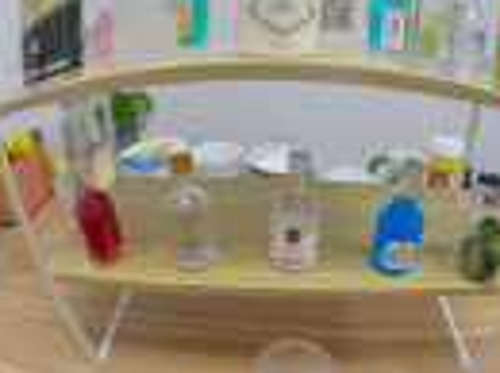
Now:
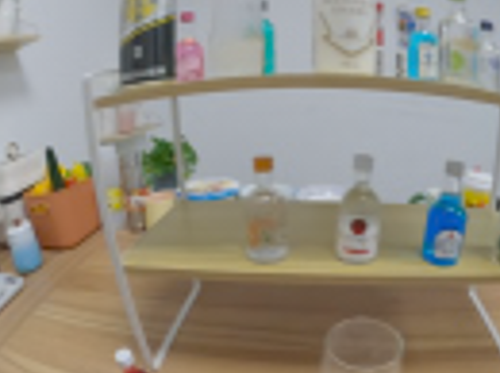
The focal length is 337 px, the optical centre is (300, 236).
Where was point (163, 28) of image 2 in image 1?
[66, 12]
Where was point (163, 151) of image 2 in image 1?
[118, 102]
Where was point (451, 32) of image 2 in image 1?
[425, 2]
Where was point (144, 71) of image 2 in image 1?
[43, 67]
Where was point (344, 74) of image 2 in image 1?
[270, 61]
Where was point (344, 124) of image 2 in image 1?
hidden
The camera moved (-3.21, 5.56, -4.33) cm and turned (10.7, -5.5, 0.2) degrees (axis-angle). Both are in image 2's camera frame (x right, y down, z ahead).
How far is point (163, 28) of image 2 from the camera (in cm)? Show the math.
In image 1: (66, 12)
Lens distortion: too large to triangulate
Depth ≈ 23.5 cm
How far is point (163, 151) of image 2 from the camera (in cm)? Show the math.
In image 1: (118, 102)
Lens distortion: too large to triangulate
Depth ≈ 139.2 cm
